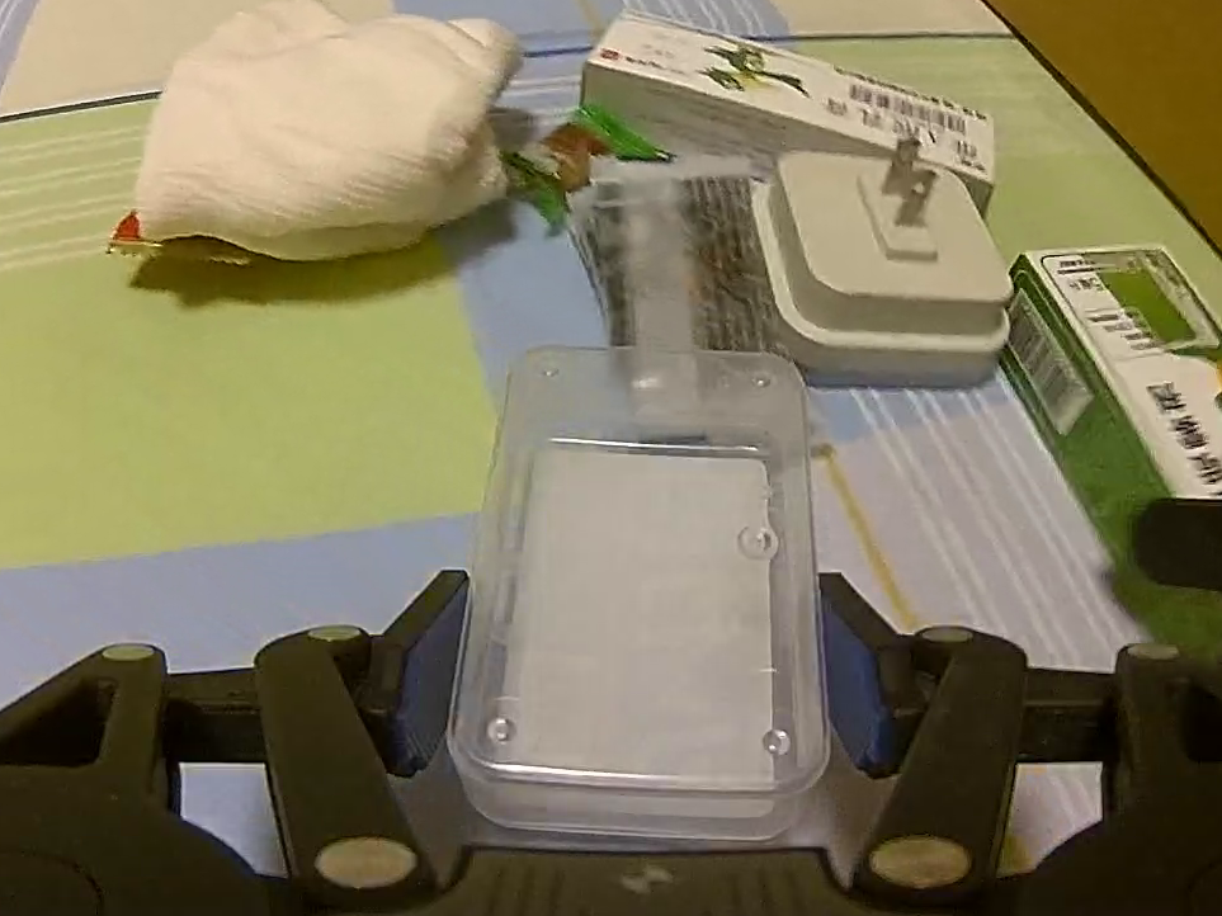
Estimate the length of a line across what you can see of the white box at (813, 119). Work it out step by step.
Actual size ≈ 12.5 cm
Edge pixels: (586, 68), (994, 160)
Size in pixels = √((994 − 586)² + (160 − 68)²) = 418 px
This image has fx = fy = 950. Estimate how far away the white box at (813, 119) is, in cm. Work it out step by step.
Distance from the camera = focal length × actual size ÷ size in pixels = 950 × 12.5 ÷ 418 = 28.4 cm
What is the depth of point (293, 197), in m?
0.20
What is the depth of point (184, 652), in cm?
16.4
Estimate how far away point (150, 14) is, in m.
0.30
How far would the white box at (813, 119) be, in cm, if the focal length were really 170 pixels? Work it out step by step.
Distance from the camera = focal length × actual size ÷ size in pixels = 170 × 12.5 ÷ 418 = 5.1 cm
